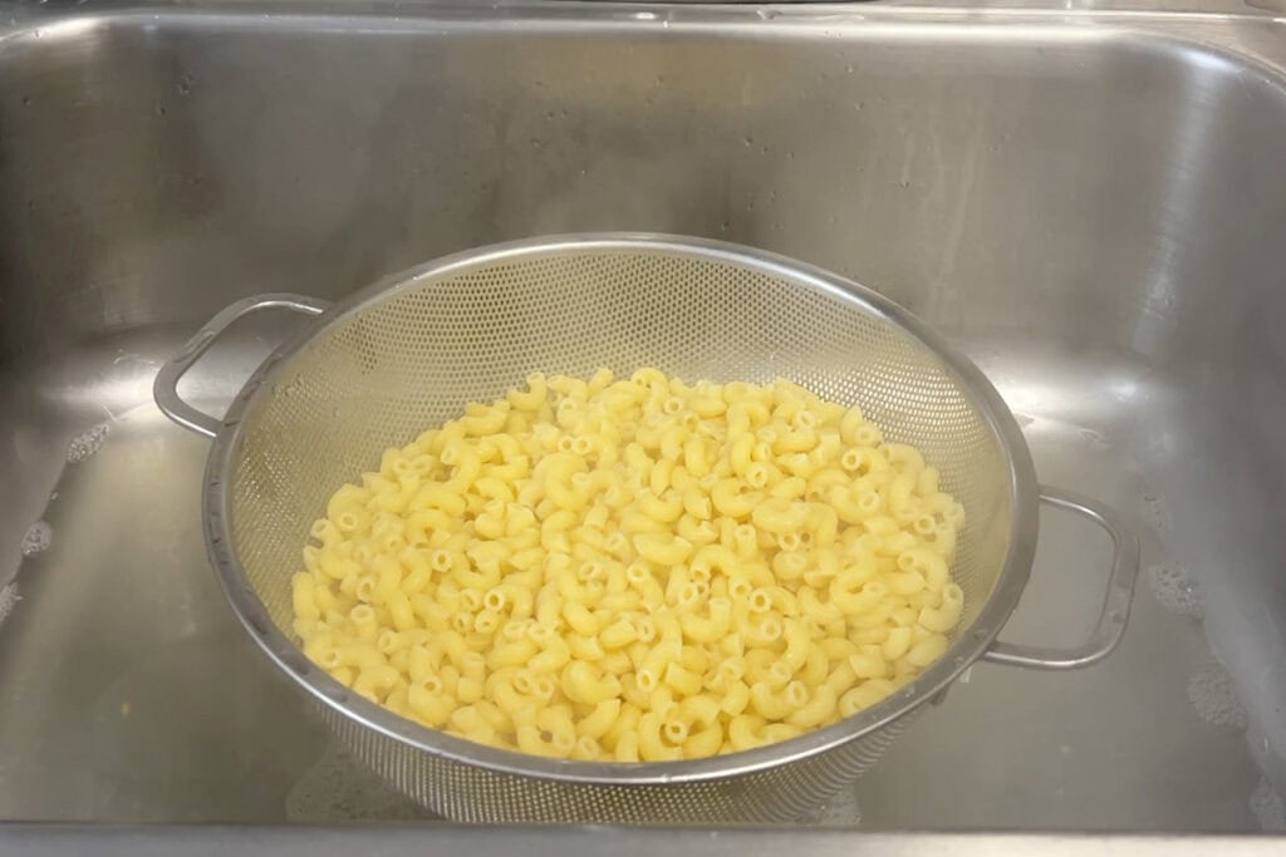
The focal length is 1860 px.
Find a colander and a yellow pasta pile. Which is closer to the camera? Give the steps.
Colander: pixel (579, 334), depth: about 72.2 cm
Yellow pasta pile: pixel (633, 570), depth: about 63.0 cm
Depths: 63.0 < 72.2
Closer: yellow pasta pile
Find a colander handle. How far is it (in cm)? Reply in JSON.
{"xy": [1110, 601], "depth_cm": 57.2}
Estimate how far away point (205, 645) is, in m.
0.681
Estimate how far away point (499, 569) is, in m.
0.641
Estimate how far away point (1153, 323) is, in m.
0.759
